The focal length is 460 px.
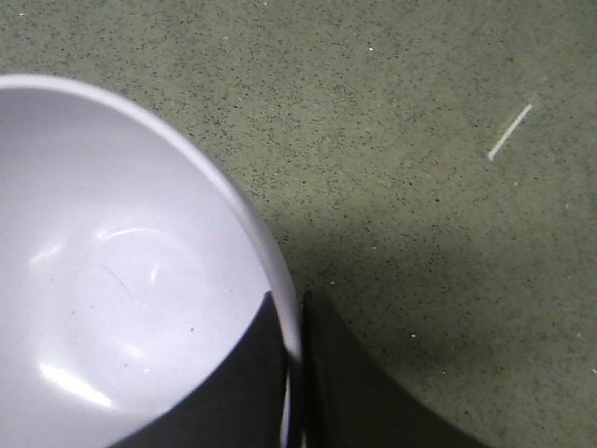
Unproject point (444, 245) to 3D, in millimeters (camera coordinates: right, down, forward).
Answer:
(125, 31, 394)

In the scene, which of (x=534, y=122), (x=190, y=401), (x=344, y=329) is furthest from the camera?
(x=534, y=122)

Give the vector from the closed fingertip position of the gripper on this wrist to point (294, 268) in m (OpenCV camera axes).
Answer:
(-0.003, 0.019, 0.265)

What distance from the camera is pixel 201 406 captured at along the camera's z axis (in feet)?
0.222

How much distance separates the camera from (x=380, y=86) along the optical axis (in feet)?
1.481

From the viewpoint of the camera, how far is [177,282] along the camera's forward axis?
0.160 meters

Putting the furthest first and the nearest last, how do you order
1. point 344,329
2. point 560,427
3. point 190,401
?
point 560,427, point 344,329, point 190,401

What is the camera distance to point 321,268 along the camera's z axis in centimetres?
38.5

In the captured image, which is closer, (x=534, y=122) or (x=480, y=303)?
(x=480, y=303)

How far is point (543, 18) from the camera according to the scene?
483 millimetres

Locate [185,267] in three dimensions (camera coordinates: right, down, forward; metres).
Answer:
(-0.038, 0.020, 0.158)

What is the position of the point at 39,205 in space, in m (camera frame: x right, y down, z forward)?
(-0.087, -0.001, 0.158)

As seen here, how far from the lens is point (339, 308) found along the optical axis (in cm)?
37.4

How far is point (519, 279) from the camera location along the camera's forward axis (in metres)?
0.383

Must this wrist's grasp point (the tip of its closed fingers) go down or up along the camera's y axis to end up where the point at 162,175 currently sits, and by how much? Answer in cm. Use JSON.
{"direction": "up", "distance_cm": 4.0}

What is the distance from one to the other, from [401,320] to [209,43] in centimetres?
32.2

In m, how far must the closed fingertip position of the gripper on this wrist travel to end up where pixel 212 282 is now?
0.044

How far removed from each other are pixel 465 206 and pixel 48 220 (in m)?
0.339

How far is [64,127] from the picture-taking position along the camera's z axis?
5.36 inches

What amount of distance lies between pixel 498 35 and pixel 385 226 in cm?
24.3

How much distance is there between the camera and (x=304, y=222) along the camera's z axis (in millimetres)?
399

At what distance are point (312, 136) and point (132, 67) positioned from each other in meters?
0.190

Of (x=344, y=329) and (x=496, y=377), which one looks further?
(x=496, y=377)

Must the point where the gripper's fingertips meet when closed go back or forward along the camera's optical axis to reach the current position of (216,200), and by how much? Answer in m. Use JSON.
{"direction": "forward", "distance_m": 0.019}

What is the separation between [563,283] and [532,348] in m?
0.063

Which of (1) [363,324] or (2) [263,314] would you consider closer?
(2) [263,314]
